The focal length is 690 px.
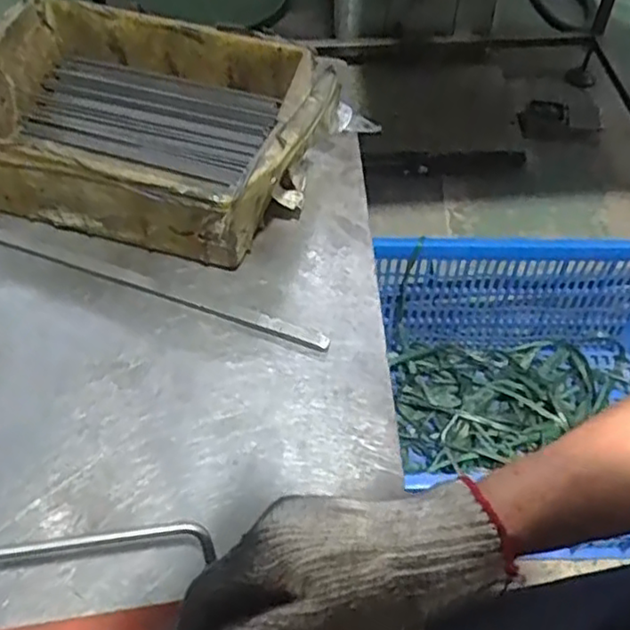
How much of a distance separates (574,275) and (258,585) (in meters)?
1.017

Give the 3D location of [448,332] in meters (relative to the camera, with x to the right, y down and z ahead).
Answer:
(0.240, 0.031, 1.229)

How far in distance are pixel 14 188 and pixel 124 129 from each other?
0.351 feet

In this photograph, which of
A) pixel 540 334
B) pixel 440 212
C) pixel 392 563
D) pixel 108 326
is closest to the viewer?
pixel 392 563

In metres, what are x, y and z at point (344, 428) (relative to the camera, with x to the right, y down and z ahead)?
(0.019, 0.071, 0.431)

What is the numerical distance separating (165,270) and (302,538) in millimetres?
259

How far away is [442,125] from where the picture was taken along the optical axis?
173.6cm

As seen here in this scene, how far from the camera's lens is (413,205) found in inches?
61.21

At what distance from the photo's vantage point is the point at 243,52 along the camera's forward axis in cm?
54.1

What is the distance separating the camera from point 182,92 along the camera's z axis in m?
0.564

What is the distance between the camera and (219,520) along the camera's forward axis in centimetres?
39.1

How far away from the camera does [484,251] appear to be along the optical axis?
1.063 meters

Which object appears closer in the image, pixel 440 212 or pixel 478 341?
pixel 478 341

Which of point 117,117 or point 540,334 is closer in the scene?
point 117,117

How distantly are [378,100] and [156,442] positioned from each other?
4.754 feet

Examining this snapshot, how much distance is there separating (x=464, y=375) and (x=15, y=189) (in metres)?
0.895

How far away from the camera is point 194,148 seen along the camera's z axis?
551mm

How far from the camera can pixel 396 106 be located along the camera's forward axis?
1692 mm

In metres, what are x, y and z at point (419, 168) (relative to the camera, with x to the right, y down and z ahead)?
(0.239, -0.333, 1.561)

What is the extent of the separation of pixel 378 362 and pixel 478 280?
0.734 meters

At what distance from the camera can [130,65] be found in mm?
585

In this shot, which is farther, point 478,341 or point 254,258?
point 478,341

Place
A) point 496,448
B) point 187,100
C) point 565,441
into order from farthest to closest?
point 496,448, point 187,100, point 565,441
